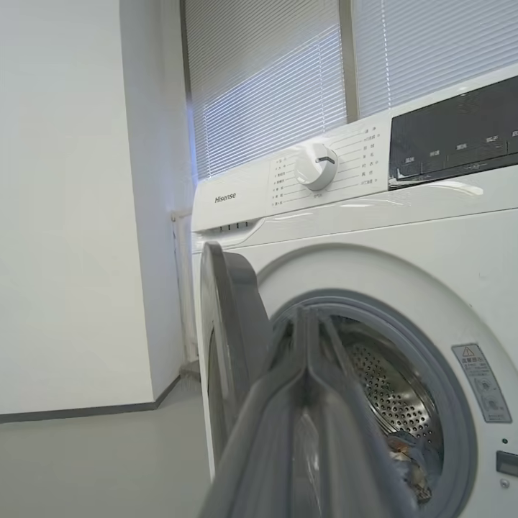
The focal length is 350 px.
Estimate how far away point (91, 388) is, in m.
1.415
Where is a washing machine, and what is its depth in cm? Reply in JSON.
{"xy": [434, 224], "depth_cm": 34.3}
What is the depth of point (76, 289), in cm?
139.7
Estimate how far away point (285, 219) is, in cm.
48.1
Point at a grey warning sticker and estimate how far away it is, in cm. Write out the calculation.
Pixel: (470, 355)
Endpoints: (465, 344), (500, 422)
Size in the image = sqrt((500 - 465)^2 + (422 - 344)^2) = 85 px
Physical size ≈ 7.7 cm
Distance from the camera = focal length * physical size / size in the image = 350 * 7.7 / 85 = 31.7 cm
